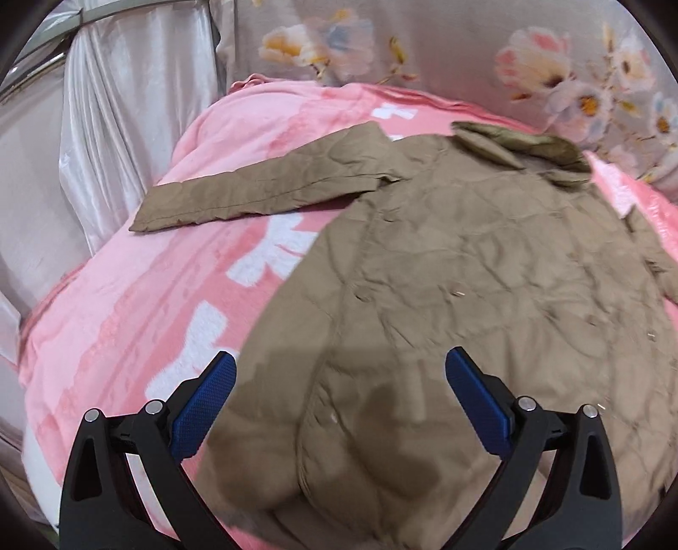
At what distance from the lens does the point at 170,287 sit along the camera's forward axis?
0.238 metres

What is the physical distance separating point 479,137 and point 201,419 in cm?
47.2

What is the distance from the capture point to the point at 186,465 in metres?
0.134

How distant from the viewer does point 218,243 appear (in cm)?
27.4

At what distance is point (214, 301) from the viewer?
224mm

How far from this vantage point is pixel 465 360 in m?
0.092

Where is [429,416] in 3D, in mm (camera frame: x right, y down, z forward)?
(52, 81, 126)

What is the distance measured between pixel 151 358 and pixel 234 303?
10.1 cm

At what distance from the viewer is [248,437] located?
0.132 meters

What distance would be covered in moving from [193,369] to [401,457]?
0.170 metres

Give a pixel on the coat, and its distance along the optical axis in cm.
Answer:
(445, 262), 20.6 cm

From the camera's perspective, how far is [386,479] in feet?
0.344

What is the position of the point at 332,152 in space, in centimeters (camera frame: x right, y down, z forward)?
(-0.9, -16.7, 32.7)

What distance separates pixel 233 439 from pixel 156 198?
39.7cm

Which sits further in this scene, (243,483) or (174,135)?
(174,135)

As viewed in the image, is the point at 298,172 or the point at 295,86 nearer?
the point at 298,172

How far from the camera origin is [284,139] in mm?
434

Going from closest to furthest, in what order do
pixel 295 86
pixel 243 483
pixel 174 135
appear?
pixel 243 483, pixel 174 135, pixel 295 86
